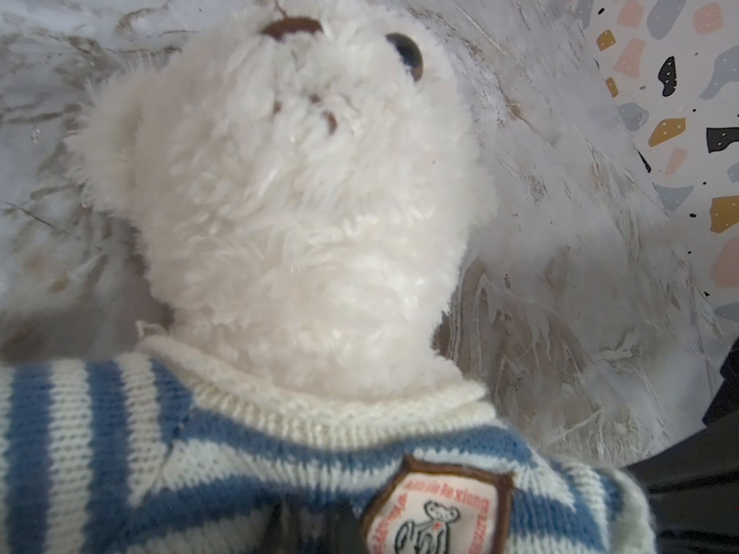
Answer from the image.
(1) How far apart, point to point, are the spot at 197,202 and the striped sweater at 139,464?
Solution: 5.1cm
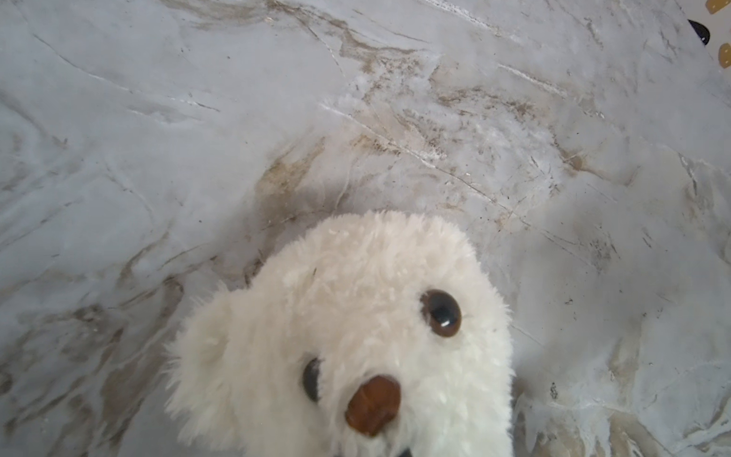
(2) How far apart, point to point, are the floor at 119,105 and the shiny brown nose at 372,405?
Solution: 20.4cm
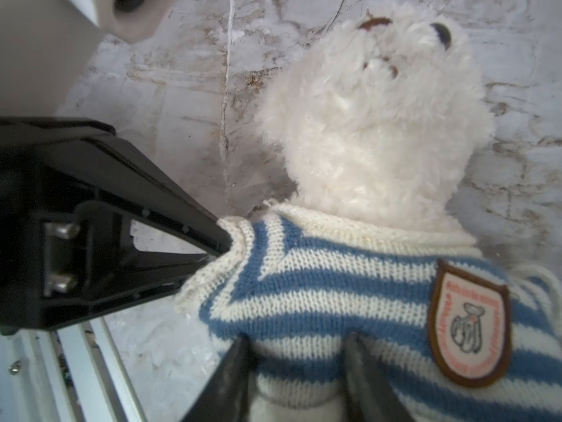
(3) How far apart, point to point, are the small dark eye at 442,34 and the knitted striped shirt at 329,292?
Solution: 11.4cm
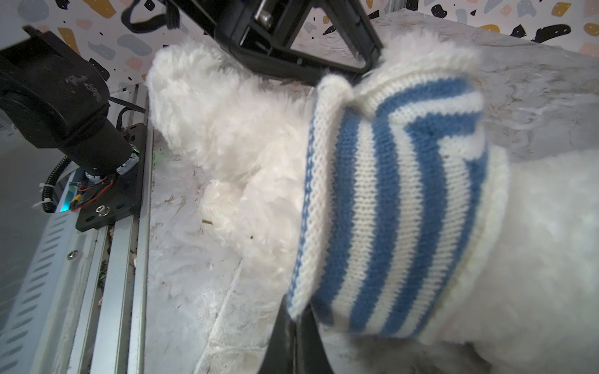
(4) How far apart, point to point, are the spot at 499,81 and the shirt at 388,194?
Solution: 42.5cm
